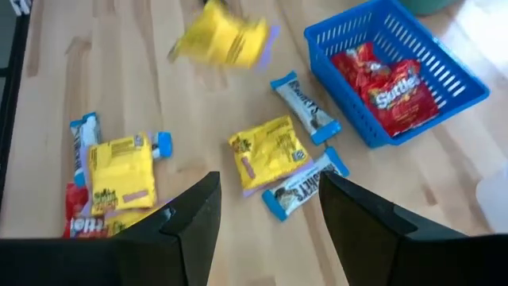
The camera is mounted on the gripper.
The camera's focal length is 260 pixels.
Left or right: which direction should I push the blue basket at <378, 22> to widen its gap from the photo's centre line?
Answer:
right
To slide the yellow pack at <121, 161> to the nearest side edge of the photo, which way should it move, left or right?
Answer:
left
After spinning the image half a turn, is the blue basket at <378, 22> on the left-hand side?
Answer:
yes
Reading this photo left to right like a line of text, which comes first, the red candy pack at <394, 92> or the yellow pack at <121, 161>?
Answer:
the yellow pack
